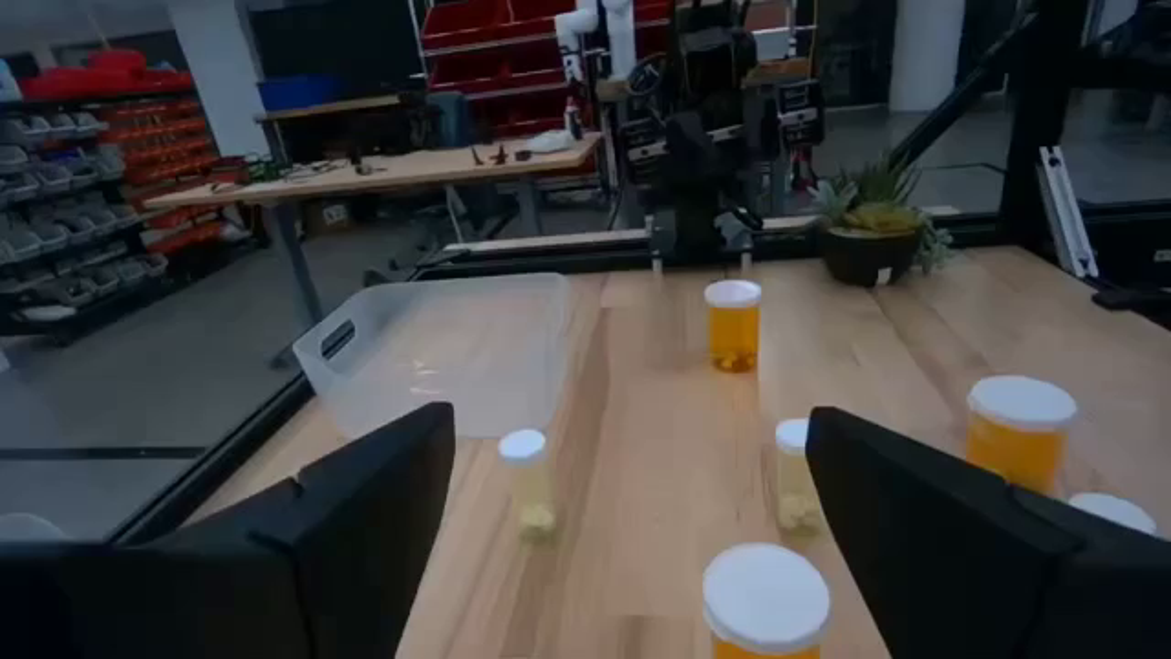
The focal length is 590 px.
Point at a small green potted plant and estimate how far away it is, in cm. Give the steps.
Location: (880, 237)
Endpoints: (861, 168), (896, 278)
Apparent span = √((896 − 861)² + (278 − 168)²) = 115 px
True span ≈ 12.2 cm
Distance = focal length × true span / apparent span = 590 × 12.2 / 115 = 62.6 cm
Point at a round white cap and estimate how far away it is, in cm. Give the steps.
Location: (734, 293)
Endpoints: (705, 294), (760, 294)
Apparent span = 760 − 705 = 55 px
True span ≈ 4.3 cm
Distance = focal length × true span / apparent span = 590 × 4.3 / 55 = 46.1 cm
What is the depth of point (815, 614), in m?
0.21
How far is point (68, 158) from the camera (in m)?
3.54
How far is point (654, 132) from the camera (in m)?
0.54
